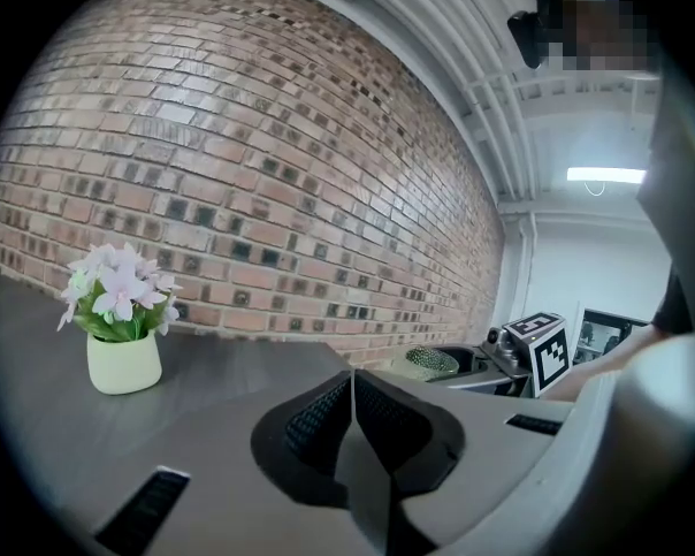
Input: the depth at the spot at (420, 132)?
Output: 29.1 inches
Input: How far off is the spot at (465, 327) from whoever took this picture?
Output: 56.9 inches
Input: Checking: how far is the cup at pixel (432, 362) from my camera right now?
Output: 7.9 inches
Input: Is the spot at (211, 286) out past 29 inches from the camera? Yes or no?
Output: no
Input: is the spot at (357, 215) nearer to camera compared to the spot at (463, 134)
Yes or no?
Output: yes
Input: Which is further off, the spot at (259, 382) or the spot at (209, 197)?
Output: the spot at (209, 197)
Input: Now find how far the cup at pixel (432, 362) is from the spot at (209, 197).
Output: 22.2 inches
